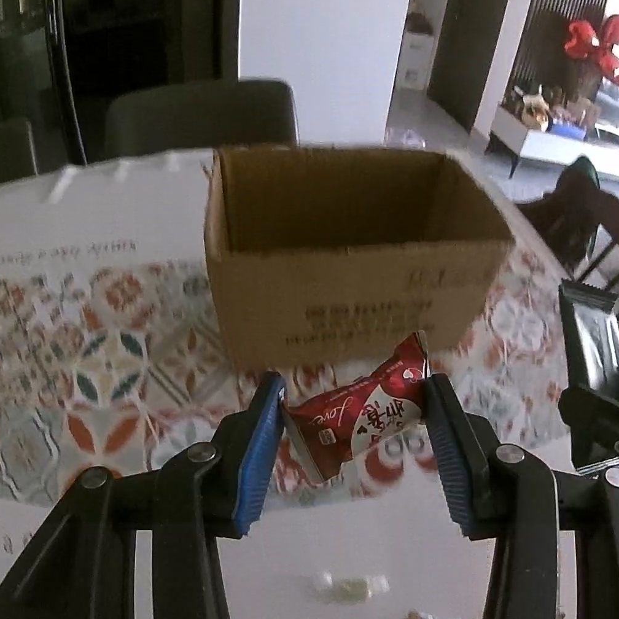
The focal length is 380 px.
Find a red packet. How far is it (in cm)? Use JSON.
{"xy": [360, 416], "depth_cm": 10.8}
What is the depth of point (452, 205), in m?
0.36
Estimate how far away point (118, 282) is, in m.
0.38
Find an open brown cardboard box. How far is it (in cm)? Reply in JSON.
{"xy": [352, 264], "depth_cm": 24.5}
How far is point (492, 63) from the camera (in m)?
2.22
